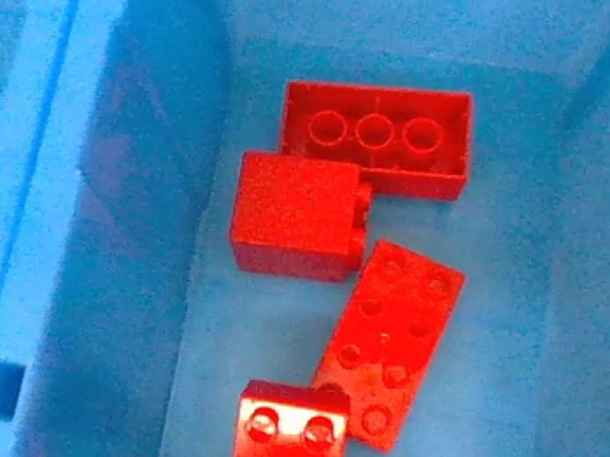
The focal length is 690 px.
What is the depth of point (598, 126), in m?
0.216
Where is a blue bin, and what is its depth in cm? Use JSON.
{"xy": [600, 435], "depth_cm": 18.3}
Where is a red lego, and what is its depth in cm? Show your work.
Pixel: (300, 214)
Endpoints: (236, 209), (365, 225)
Apparent size = sqrt((365 - 236)^2 + (225 - 209)^2) = 130 px
Physical size: about 4.2 cm
Distance from the camera = focal length * physical size / apparent size = 690 * 4.2 / 130 = 22.3 cm
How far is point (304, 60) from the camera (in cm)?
26.2
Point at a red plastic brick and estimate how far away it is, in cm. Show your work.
Pixel: (405, 135)
Endpoints: (283, 133), (470, 148)
Apparent size = sqrt((470 - 283)^2 + (148 - 133)^2) = 188 px
Physical size: about 6.4 cm
Distance from the camera = focal length * physical size / apparent size = 690 * 6.4 / 188 = 23.5 cm
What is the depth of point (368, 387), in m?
0.217
